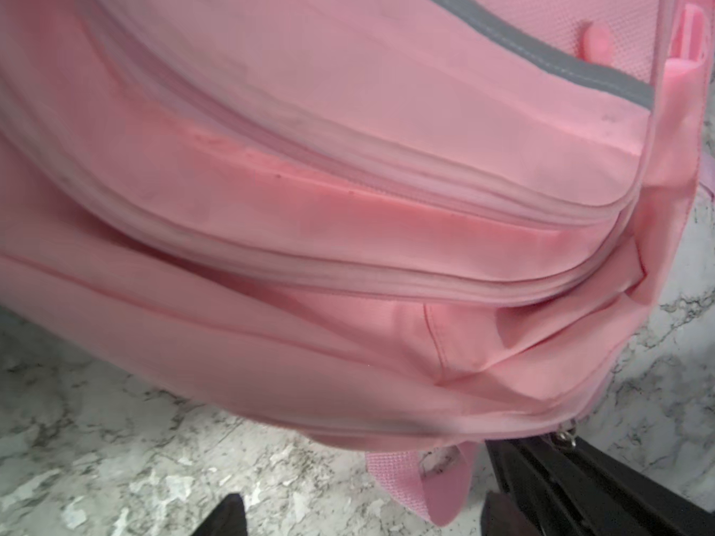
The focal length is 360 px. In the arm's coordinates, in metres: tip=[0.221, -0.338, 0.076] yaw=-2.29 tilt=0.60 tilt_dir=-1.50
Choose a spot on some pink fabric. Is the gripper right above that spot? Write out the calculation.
Pink fabric: at (396, 338)
Where the gripper would land: (288, 422)
Offset right in the picture ≈ 0.024 m
Offset up in the picture ≈ 0.038 m
Picture right, in the arm's axes = (cos(yaw), sin(yaw)) = (cos(-2.29), sin(-2.29)) = (-0.659, -0.752)
Picture up, in the arm's axes = (-sin(yaw), cos(yaw)) = (0.752, -0.659)
Move = offset right · picture right + offset up · picture up = 0.024 · (-0.659, -0.752) + 0.038 · (0.752, -0.659) = (0.013, -0.043) m
New position = tip + move = (0.221, -0.338) + (0.013, -0.043) = (0.234, -0.381) m
Distance to move = √(0.013² + (-0.043)²) = 0.045 m
Lined up (within 0.02 m)? 0.045 ≥ 0.02, so no
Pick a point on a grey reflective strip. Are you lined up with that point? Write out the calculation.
Grey reflective strip: at (591, 76)
Where the gripper would land: (288, 422)
Offset right in the picture ≈ 0.093 m
Offset up in the picture ≈ 0.123 m
Picture right, in the arm's axes = (cos(yaw), sin(yaw)) = (cos(-2.29), sin(-2.29)) = (-0.659, -0.752)
Picture up, in the arm's axes = (-sin(yaw), cos(yaw)) = (0.752, -0.659)
Move = offset right · picture right + offset up · picture up = 0.093 · (-0.659, -0.752) + 0.123 · (0.752, -0.659) = (0.031, -0.151) m
New position = tip + move = (0.221, -0.338) + (0.031, -0.151) = (0.252, -0.489) m
Distance to move = √(0.031² + (-0.151)²) = 0.154 m
Lined up (within 0.02 m)? 0.154 ≥ 0.02, so no
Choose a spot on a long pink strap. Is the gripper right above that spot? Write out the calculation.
Long pink strap: at (431, 494)
Where the gripper would land: (288, 422)
Offset right in the picture ≈ 0.065 m
Offset up in the picture ≈ -0.039 m
Picture right, in the arm's axes = (cos(yaw), sin(yaw)) = (cos(-2.29), sin(-2.29)) = (-0.659, -0.752)
Picture up, in the arm's axes = (-sin(yaw), cos(yaw)) = (0.752, -0.659)
Move = offset right · picture right + offset up · picture up = 0.065 · (-0.659, -0.752) + (-0.039) · (0.752, -0.659) = (-0.072, -0.023) m
New position = tip + move = (0.221, -0.338) + (-0.072, -0.023) = (0.149, -0.361) m
Distance to move = √((-0.072)² + (-0.023)²) = 0.076 m
Lined up (within 0.02 m)? 0.076 ≥ 0.02, so no
